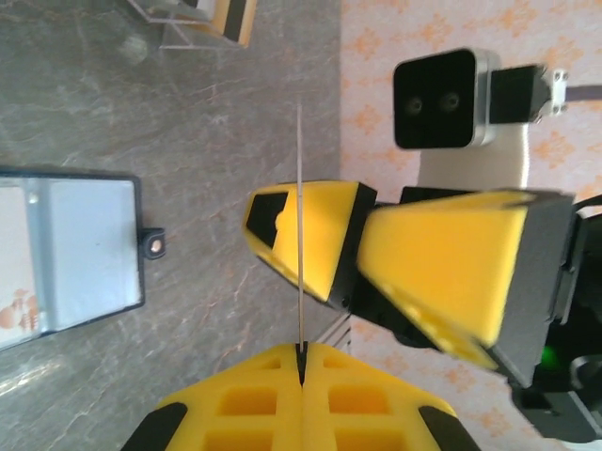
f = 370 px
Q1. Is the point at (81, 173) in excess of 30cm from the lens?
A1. nope

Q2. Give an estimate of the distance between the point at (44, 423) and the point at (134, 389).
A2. approx. 7.0cm

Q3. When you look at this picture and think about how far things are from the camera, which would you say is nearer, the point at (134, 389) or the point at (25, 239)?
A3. the point at (25, 239)

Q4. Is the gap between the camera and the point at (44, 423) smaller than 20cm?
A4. nope

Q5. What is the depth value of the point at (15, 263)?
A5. approx. 20.9cm

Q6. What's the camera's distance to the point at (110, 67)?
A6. approx. 26.6cm

